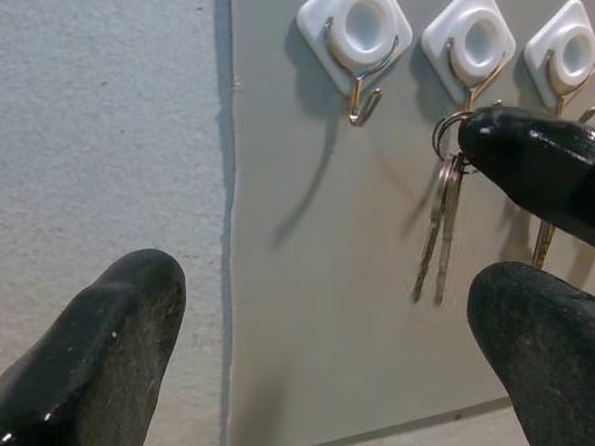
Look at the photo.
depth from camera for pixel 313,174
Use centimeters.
20.7 cm
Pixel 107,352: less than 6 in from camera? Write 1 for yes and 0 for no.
1
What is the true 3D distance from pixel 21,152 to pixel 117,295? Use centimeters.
12.3 cm
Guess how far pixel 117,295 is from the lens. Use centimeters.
7.4 cm
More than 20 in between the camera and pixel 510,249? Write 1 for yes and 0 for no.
0
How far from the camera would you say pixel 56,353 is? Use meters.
0.062 m
